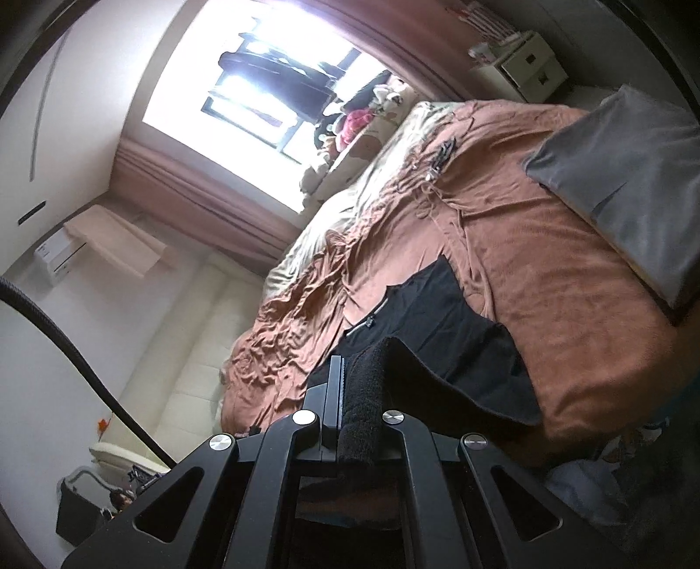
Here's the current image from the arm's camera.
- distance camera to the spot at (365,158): 1.63 m
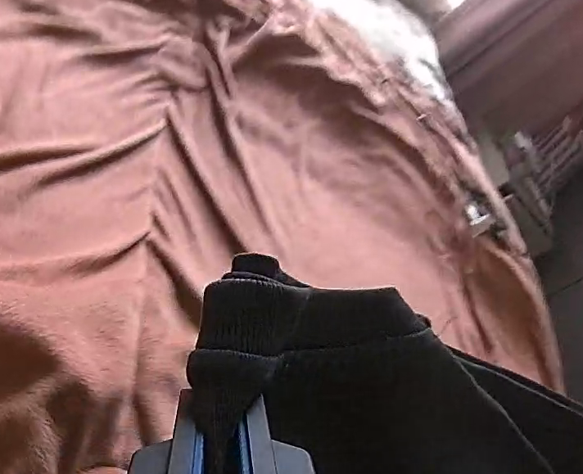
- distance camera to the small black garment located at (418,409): 0.15 m
